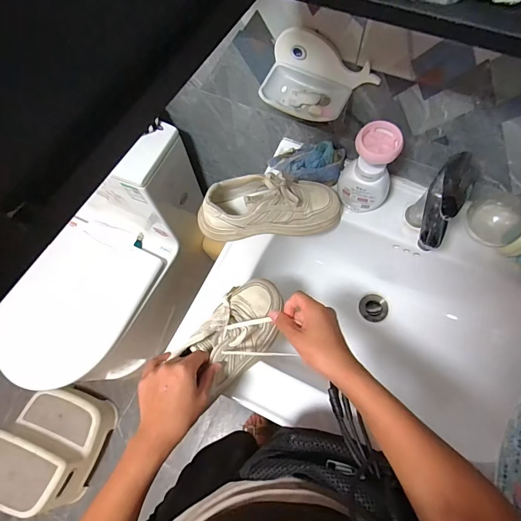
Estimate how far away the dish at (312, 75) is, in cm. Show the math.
Edge pixels: (279, 35), (379, 85)
True size across the line of sight ≈ 16.2 cm
Size in the image = √((379 − 279)² + (85 − 35)²) = 112 px
Focal length ≈ 350 px
Distance from the camera = focal length × true size / size in the image = 350 × 16.2 / 112 = 50.6 cm
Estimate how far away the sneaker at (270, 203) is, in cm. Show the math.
Edge pixels: (197, 212), (340, 201)
True size across the line of sight ≈ 24.5 cm
Size in the image = √((340 − 197)² + (212 − 201)²) = 143 px
Distance from the camera = focal length × true size / size in the image = 350 × 24.5 / 143 = 60.0 cm
